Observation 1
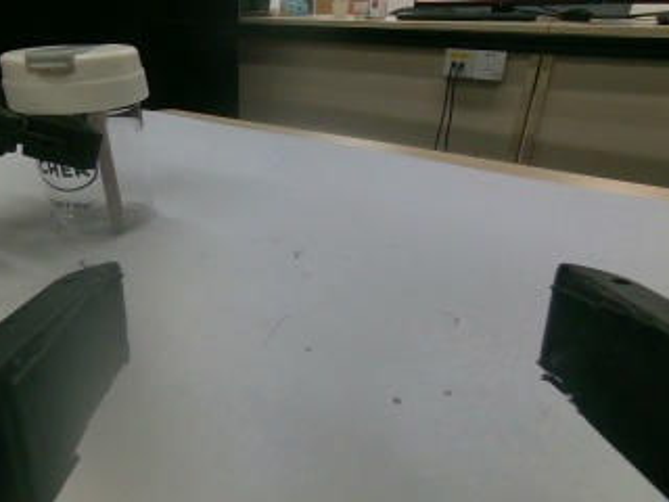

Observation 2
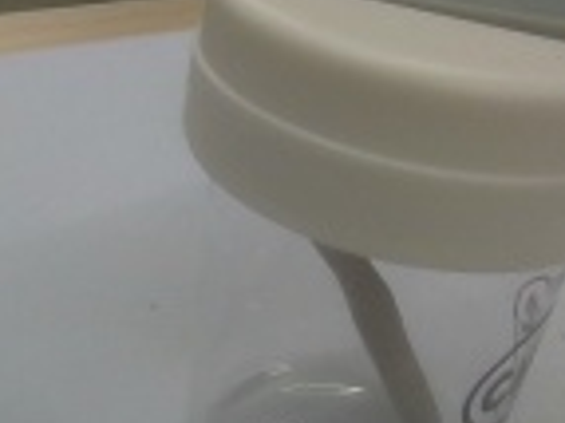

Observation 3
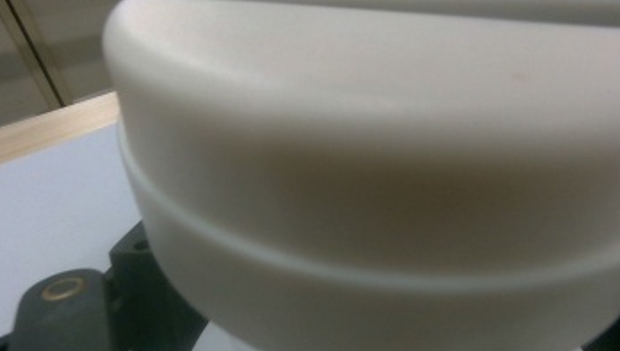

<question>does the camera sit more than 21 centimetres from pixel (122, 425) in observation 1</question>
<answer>no</answer>
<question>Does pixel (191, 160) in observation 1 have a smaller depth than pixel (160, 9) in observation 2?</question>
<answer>yes</answer>
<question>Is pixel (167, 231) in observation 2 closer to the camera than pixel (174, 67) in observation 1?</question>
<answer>yes</answer>
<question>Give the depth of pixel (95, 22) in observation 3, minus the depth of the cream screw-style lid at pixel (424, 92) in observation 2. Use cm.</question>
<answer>111 centimetres</answer>
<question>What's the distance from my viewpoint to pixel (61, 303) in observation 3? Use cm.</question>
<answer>~6 centimetres</answer>
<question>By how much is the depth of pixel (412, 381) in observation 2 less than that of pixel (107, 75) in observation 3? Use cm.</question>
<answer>117 centimetres</answer>
